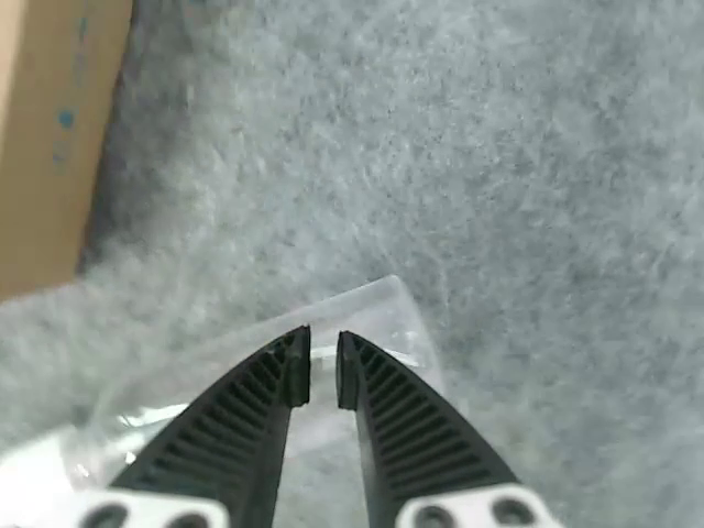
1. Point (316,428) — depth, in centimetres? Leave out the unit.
17.0
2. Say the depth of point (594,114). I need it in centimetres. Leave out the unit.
17.8
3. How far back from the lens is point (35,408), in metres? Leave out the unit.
0.158
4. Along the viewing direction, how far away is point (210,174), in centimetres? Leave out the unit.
16.3
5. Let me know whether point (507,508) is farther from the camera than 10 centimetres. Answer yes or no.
no
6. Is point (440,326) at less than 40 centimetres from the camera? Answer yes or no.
yes
